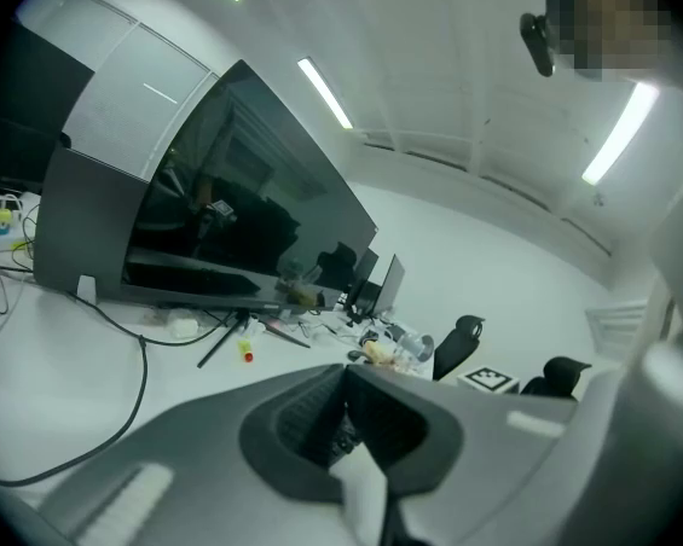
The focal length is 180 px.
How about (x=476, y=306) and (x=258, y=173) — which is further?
(x=476, y=306)

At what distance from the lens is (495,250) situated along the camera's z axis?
7.346 ft

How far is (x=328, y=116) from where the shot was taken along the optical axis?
2842 mm

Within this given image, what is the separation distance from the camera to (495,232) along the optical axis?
2.289 m

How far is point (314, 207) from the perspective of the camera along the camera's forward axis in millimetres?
395

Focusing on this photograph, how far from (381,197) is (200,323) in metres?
3.330

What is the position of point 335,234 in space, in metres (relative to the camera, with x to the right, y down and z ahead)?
(-0.017, -0.107, 0.504)

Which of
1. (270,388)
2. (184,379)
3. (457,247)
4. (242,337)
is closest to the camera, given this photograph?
(270,388)

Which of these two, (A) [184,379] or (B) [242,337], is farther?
(B) [242,337]

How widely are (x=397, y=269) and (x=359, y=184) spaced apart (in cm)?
279.8

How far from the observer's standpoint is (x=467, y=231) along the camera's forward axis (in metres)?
2.457

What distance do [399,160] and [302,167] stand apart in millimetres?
3753

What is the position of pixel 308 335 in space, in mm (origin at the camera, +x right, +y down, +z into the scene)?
(-117, 224, 625)

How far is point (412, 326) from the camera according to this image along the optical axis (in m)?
2.461

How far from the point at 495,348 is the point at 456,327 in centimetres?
147.2

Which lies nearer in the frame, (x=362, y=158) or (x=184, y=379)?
(x=184, y=379)

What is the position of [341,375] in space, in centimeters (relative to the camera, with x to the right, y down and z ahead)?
(0.0, 6.2, 10.1)

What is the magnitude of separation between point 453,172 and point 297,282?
11.947 feet

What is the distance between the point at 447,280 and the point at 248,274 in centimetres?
270.7

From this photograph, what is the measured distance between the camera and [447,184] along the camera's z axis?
2.739 meters

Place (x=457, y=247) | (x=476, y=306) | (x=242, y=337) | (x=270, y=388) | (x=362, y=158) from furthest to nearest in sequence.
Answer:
(x=362, y=158) > (x=457, y=247) > (x=476, y=306) > (x=242, y=337) > (x=270, y=388)

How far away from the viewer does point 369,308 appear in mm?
1143

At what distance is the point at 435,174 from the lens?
286.2 centimetres
